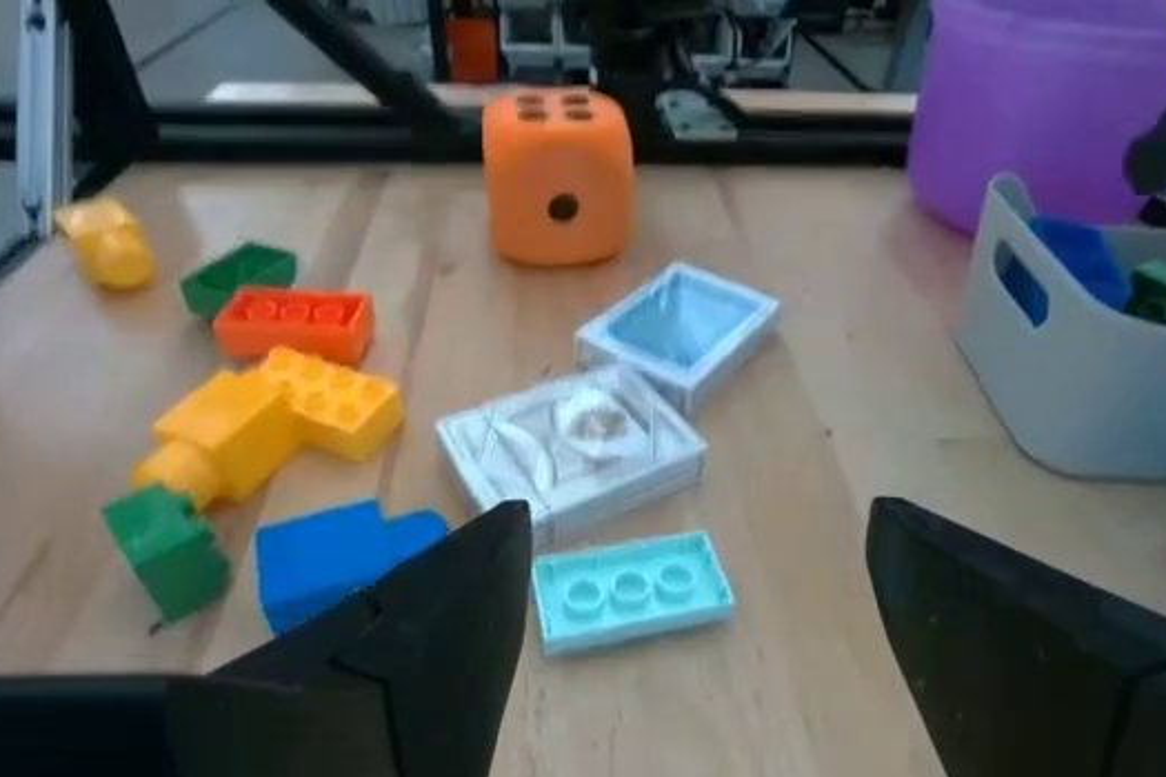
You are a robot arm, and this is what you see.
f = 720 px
Operator: If the gripper traveled in a straight line from the camera to each object, which trip would be longer, the orange die at <558, 156> or the blue brick at <636, 589>?
Robot: The orange die
Operator: Imagine walking toward the camera from a point far beyond both objects along its line of sight. Which would you reach second, the orange die at <558, 156> or the blue brick at <636, 589>?
Robot: The blue brick
Operator: A hand reaching in from which edge of the photo is less likely to knock the grey bin at <1136, 400>, left or right?
Robot: Left
